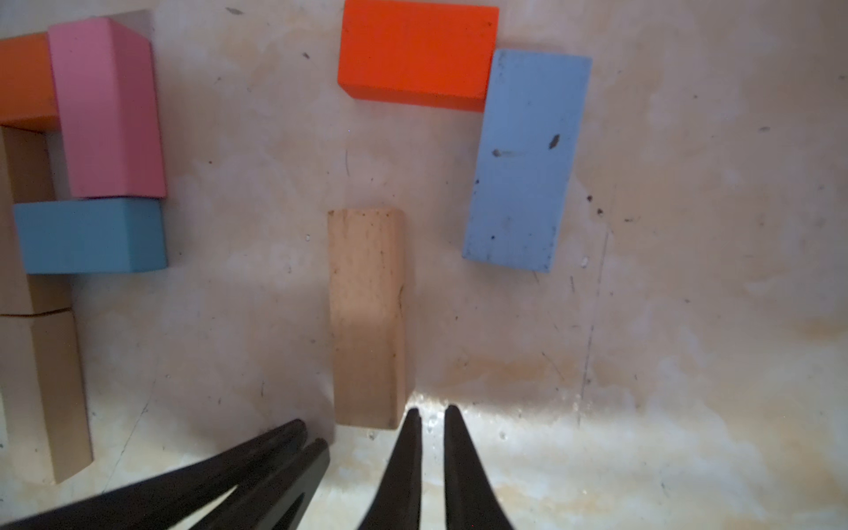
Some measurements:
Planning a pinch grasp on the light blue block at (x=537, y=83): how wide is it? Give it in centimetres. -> approx. 2.8 centimetres
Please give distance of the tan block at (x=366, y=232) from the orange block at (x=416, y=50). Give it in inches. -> approx. 2.2 inches
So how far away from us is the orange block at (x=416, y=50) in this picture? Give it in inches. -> approx. 3.7 inches
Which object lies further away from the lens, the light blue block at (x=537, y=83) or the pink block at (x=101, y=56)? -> the pink block
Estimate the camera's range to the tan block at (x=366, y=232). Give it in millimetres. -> approx. 102 millimetres
